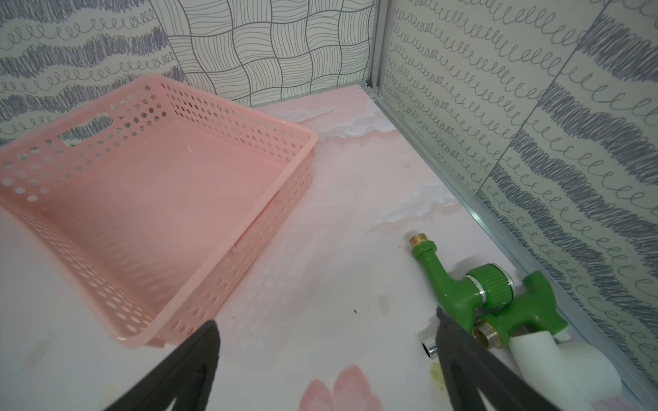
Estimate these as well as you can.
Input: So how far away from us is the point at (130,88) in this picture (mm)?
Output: It's 365 millimetres away.
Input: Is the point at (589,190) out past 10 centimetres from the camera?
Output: Yes
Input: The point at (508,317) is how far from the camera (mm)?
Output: 219 millimetres, roughly.
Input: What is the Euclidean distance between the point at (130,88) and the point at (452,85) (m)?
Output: Straight line: 0.51 metres.
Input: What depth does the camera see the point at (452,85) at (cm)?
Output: 36 centimetres from the camera.
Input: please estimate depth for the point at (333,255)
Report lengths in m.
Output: About 0.29 metres.
